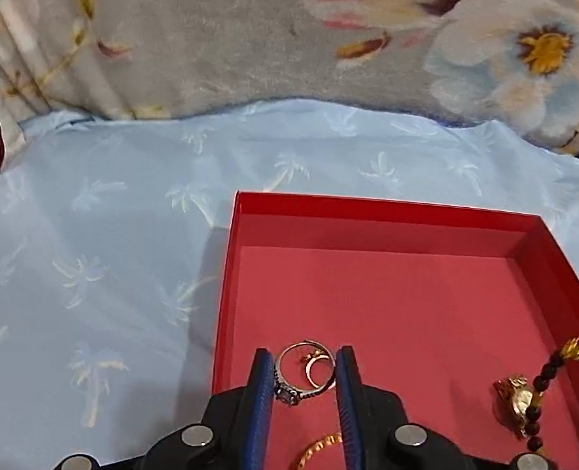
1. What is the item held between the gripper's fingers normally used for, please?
Wearing on a finger
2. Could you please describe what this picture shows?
A black gripper holds a silver-coloured ring over an open red box with some jewellery in it, set on a light blue cloth with a palm tree pattern.
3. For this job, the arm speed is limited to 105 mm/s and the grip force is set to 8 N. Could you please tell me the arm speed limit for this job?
The arm speed limit is 105 mm/s.
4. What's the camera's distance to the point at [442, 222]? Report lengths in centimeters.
28.6 cm
